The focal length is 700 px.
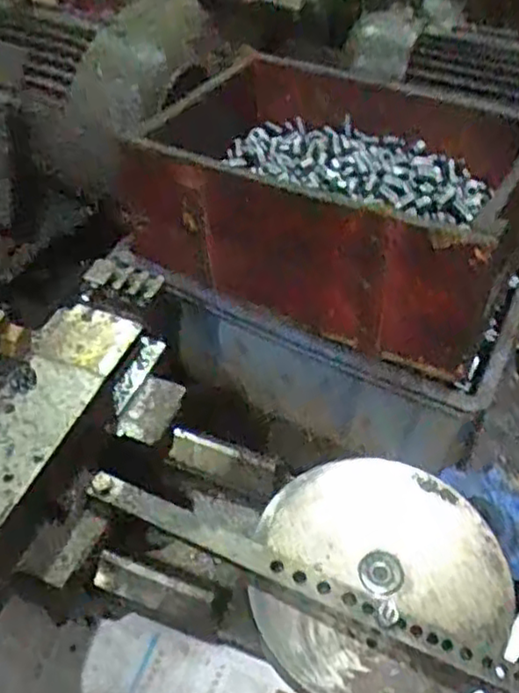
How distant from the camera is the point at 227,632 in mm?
498

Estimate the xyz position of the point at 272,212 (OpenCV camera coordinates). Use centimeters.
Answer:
(1.2, -11.6, 61.0)

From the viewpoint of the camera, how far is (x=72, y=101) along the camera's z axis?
0.71 m

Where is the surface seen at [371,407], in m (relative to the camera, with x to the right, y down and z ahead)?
(0.110, 0.061, 0.685)

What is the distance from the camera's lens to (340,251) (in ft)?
1.96

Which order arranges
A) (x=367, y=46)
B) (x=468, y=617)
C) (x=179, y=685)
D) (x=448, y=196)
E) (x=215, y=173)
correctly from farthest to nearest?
(x=367, y=46), (x=448, y=196), (x=215, y=173), (x=179, y=685), (x=468, y=617)

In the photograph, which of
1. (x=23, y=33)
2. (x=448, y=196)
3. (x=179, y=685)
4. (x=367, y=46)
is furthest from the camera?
(x=367, y=46)

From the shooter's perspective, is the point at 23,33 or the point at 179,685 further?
the point at 23,33

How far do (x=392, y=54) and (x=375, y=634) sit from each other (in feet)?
2.36

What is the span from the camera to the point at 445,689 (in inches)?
17.77

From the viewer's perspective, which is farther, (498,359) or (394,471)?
(498,359)

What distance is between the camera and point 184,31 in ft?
6.03

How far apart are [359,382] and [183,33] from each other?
1475 mm

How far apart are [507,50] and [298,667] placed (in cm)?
76.8

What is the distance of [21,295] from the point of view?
2.873 ft

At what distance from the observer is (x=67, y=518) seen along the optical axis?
518mm

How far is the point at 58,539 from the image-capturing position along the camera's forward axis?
1.684ft

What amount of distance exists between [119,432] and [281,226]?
22.4 centimetres

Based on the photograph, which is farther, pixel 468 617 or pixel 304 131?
pixel 304 131

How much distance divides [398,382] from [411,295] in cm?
9.8

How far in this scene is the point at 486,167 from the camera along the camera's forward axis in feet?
2.50

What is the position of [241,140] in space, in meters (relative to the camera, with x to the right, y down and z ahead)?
(-0.019, -0.228, 0.780)

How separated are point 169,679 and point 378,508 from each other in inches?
8.36
